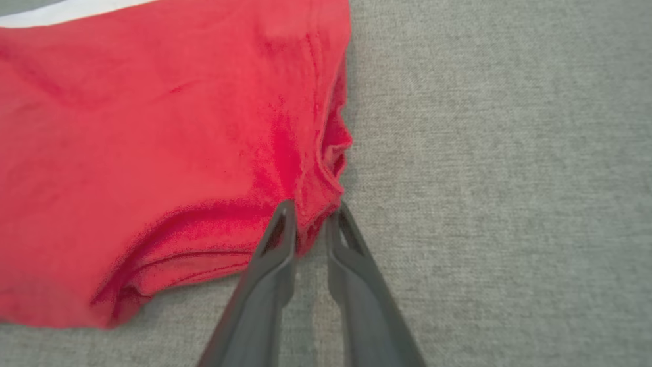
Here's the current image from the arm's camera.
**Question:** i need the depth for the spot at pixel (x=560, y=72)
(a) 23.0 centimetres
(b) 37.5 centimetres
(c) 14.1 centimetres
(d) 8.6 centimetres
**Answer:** c

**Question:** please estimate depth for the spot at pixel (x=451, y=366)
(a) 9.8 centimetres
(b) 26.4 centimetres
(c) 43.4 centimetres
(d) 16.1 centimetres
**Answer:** a

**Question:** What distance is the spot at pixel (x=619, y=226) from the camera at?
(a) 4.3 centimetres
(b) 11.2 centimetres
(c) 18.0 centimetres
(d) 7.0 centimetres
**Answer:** b

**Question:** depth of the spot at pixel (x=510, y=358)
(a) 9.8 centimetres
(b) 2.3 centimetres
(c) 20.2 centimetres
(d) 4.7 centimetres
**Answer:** a

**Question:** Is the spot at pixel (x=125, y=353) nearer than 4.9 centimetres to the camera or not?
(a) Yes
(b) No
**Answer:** b

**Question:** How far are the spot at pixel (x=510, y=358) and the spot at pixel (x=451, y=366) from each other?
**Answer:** 1.7 centimetres

